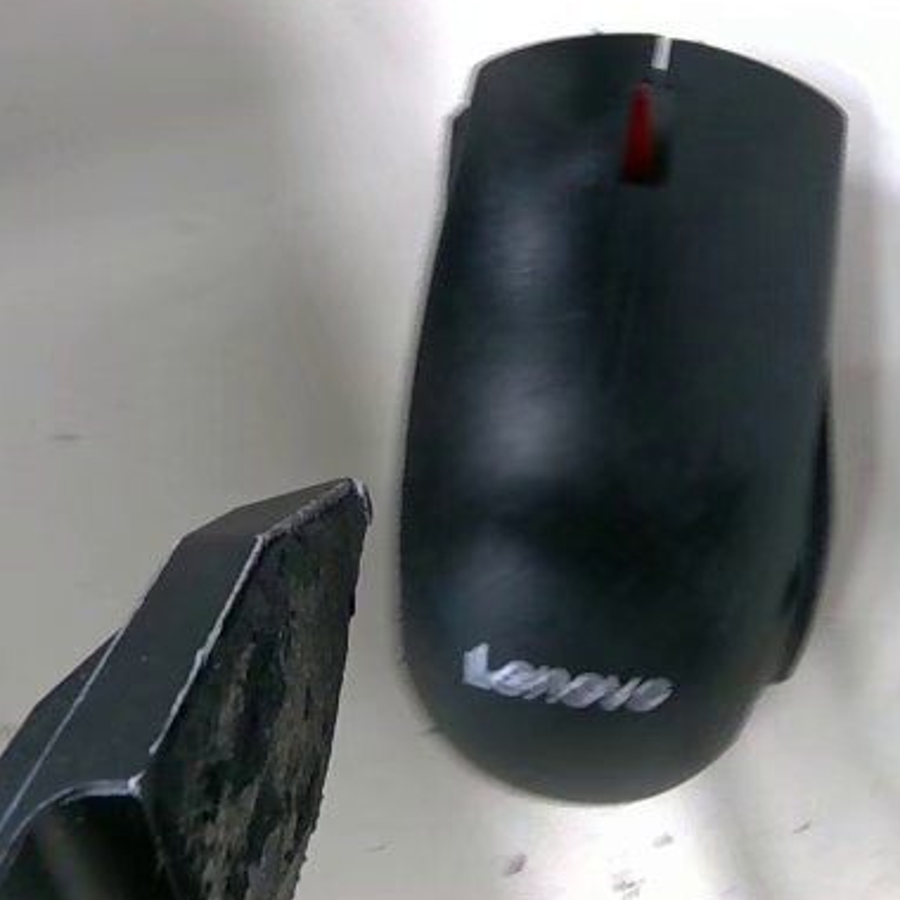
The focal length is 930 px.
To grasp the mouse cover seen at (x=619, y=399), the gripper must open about 0.061 meters.
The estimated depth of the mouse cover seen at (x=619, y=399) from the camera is 0.119 meters.
